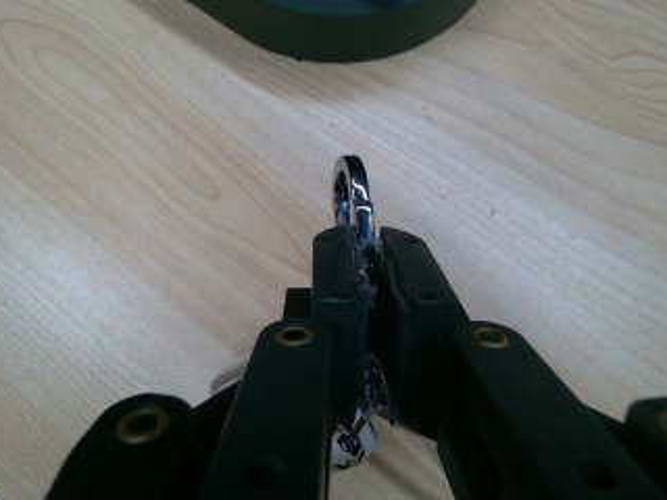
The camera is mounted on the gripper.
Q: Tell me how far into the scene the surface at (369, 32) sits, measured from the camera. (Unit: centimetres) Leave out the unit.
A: 17.1
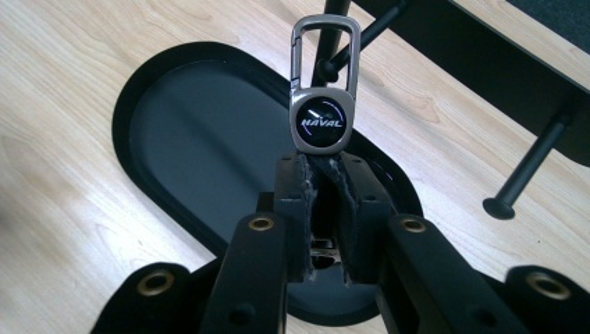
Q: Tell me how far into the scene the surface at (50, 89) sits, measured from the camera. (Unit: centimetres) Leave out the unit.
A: 29.6
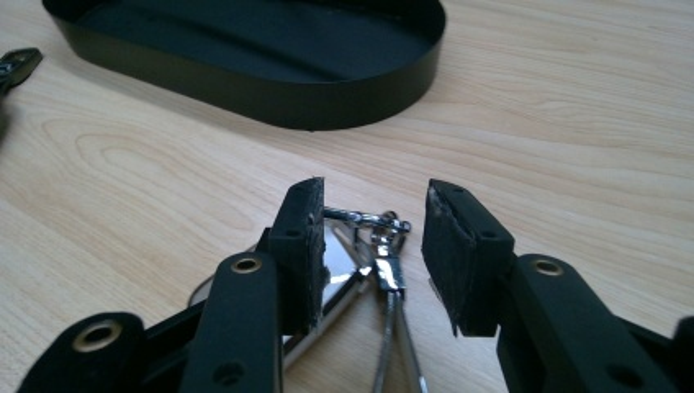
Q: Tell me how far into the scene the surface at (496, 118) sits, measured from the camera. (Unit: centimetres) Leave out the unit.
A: 20.2
